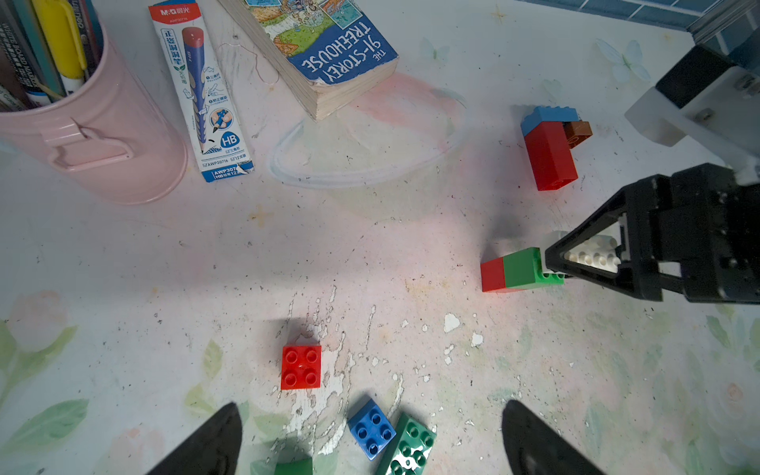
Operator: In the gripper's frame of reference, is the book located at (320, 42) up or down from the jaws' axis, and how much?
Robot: Up: 6.0 inches.
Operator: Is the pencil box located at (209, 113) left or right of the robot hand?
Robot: Left.
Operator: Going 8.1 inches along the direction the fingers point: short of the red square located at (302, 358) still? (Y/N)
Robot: N.
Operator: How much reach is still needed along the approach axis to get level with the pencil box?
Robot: 9.4 inches.
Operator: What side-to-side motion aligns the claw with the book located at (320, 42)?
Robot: Left: 2.2 inches.
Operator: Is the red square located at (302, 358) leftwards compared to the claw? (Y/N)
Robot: Y.
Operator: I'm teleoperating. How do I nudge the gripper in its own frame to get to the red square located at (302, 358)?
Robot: Left: 2.3 inches, down: 3.4 inches, forward: 3.9 inches.
